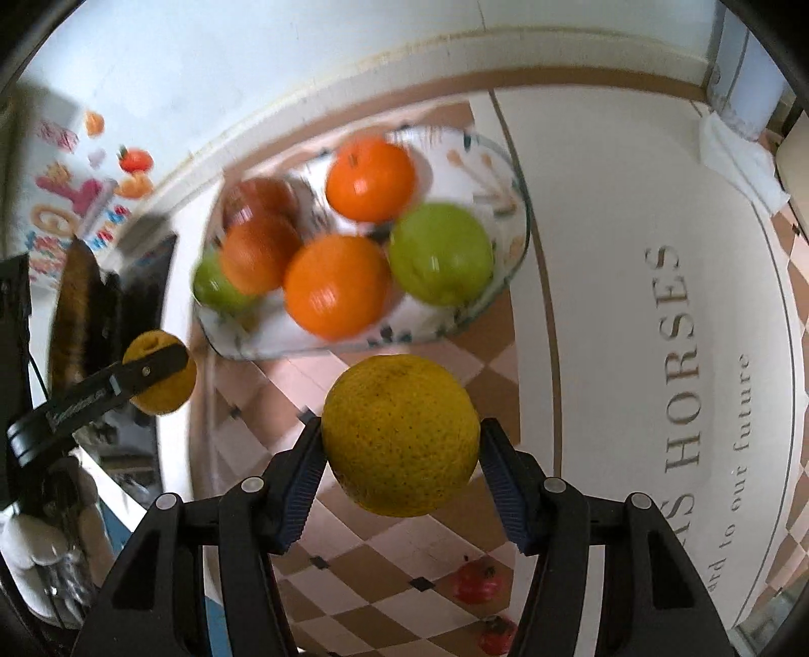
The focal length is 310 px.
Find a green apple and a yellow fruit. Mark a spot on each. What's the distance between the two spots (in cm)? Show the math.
Green apple: pixel (442, 261), depth ≈ 13.9 cm
Yellow fruit: pixel (400, 425), depth ≈ 8.9 cm
Gap across the image ≈ 6.4 cm
Depth gap = 13.9 - 8.9 = 5.0 cm
Total distance = √(gap across the image² + depth gap²) = √(6.4² + 5.0²) = 8.1 cm
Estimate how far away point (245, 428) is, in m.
0.235
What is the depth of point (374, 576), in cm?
17.8
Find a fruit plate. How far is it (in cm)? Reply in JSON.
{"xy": [464, 170], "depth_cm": 18.4}
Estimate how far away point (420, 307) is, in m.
0.182
